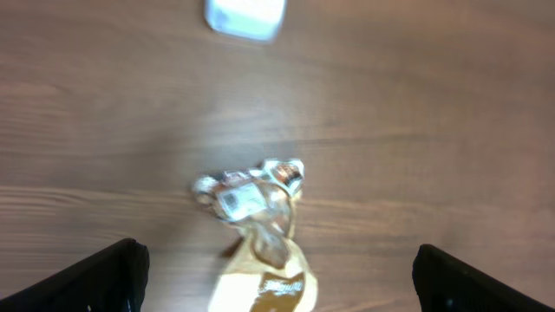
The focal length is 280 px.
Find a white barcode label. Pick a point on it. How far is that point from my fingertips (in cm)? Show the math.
Where the fingertips would meet: pixel (276, 256), depth ~ 9.5 cm
White barcode label: pixel (241, 199), depth ~ 36.5 cm
Forward = object depth - fingertip depth = 36.5 - 9.5 = 27.0 cm
Right of the fingertips ~ -4.8 cm
Down from the fingertips ~ 2.2 cm
Total distance = sqrt(forward**2 + right**2 + down**2) = sqrt(27.0**2 + (-4.8)**2 + 2.2**2) = 27.5 cm
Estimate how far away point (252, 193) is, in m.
0.37
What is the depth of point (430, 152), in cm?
49.4
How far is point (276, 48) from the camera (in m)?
0.42
